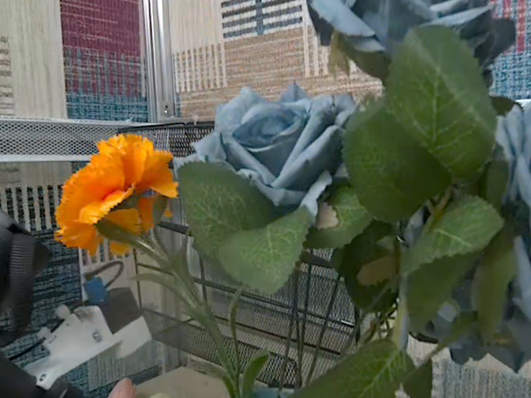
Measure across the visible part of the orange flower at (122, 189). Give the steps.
Real size ~ 7.5 cm
Edge pixels: (73, 246), (156, 150)
Size in pixels = sqrt((156 - 73)**2 + (246 - 150)**2) = 127 px
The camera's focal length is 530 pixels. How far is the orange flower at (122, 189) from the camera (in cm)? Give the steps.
Depth = focal length * real size / size in pixels = 530 * 7.5 / 127 = 31.3 cm
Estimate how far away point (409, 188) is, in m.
0.178
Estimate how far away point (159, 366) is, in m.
0.966
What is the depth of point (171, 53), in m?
0.890
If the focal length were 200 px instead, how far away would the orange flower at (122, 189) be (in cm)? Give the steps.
Depth = focal length * real size / size in pixels = 200 * 7.5 / 127 = 11.8 cm
